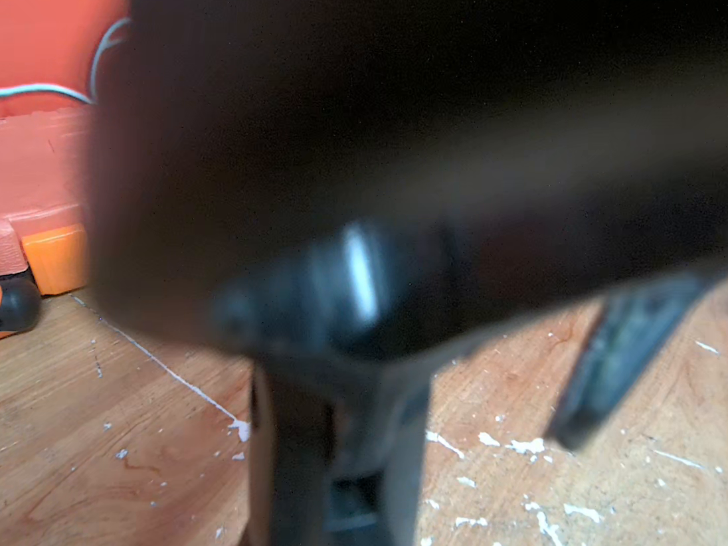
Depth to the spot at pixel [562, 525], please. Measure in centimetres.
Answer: 21.3
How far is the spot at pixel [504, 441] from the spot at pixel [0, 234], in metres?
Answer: 0.300
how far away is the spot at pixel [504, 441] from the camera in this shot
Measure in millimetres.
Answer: 242
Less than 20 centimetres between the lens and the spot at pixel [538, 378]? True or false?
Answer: False
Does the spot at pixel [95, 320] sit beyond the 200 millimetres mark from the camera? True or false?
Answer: True
